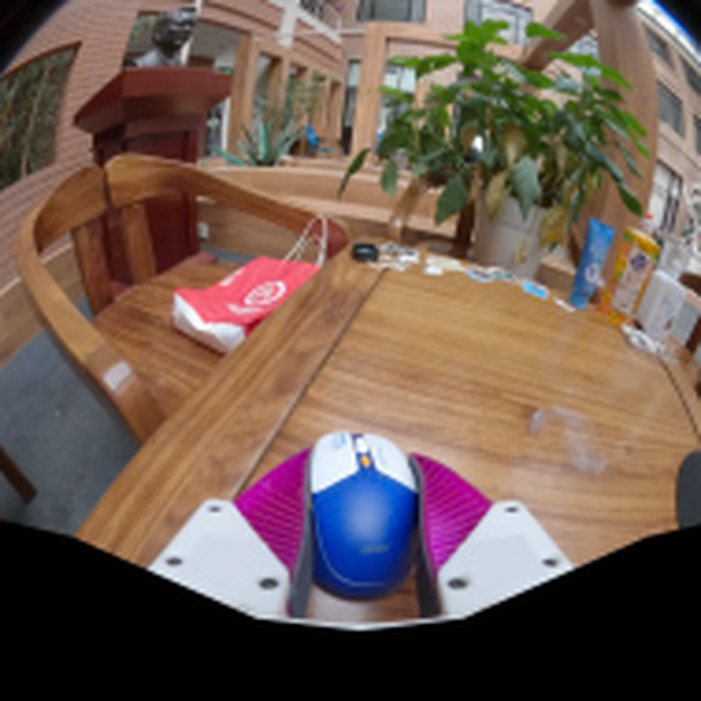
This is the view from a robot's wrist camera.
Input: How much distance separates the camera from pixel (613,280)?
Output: It's 0.423m away.
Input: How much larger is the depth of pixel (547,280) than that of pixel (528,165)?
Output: 0.658m farther.
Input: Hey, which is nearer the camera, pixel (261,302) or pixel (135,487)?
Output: Pixel (135,487).
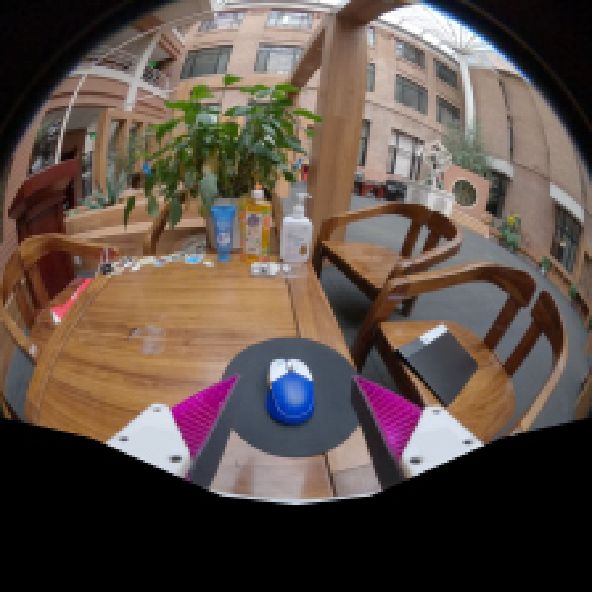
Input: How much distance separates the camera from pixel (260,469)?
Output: It's 0.213m away.
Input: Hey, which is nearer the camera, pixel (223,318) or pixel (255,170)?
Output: Pixel (223,318).
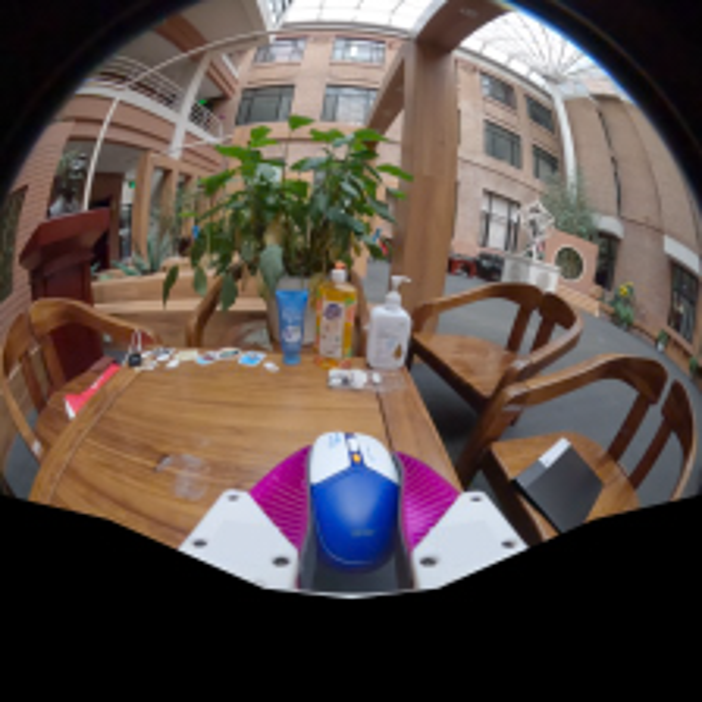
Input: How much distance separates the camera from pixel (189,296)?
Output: It's 1.854m away.
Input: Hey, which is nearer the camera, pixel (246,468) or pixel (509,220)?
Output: Pixel (246,468).
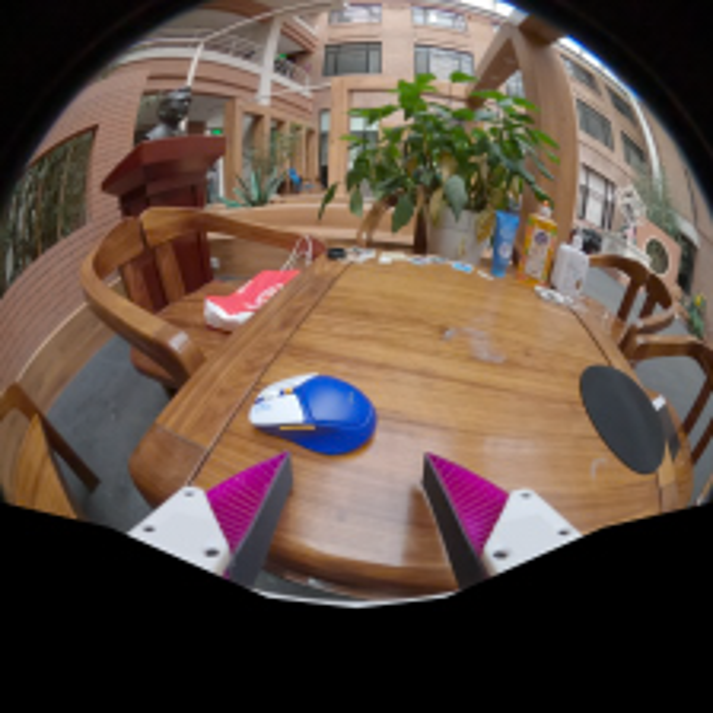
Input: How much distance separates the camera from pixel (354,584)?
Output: It's 0.144m away.
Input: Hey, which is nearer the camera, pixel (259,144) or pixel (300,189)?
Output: Pixel (259,144).
